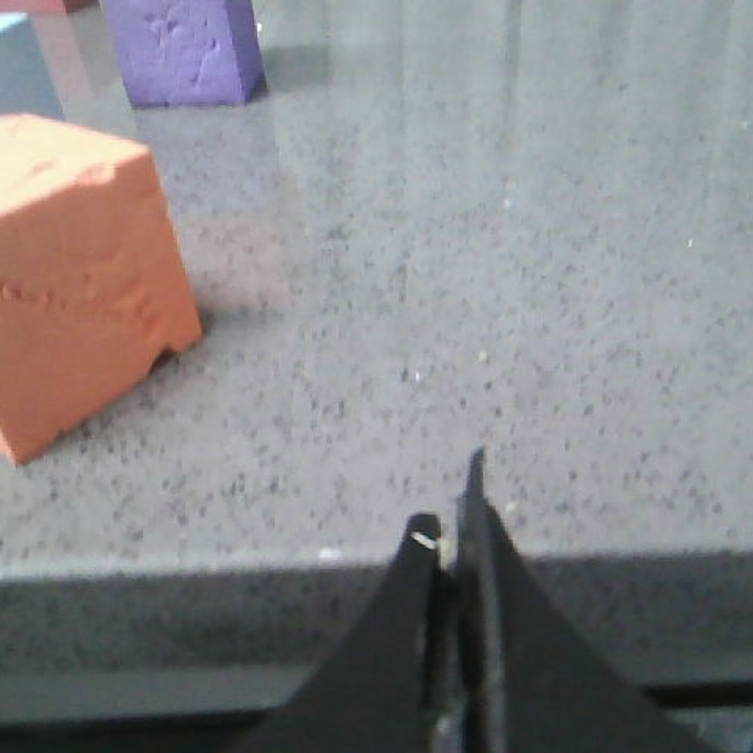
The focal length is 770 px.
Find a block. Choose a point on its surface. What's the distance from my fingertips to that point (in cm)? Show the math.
Where the fingertips would meet: pixel (460, 570), depth ≈ 11.7 cm
Block: pixel (66, 291), depth ≈ 19.1 cm
Ahead = object depth - fingertip depth = 19.1 - 11.7 = 7.4 cm
Right of the fingertips ≈ -9.5 cm
Down from the fingertips ≈ -4.8 cm
Total distance = √(ahead² + right² + down²) = √(7.4² + (-9.5)² + (-4.8)²) = 13.0 cm
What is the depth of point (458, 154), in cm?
33.9
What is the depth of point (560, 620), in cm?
8.3
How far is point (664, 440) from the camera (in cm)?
19.3
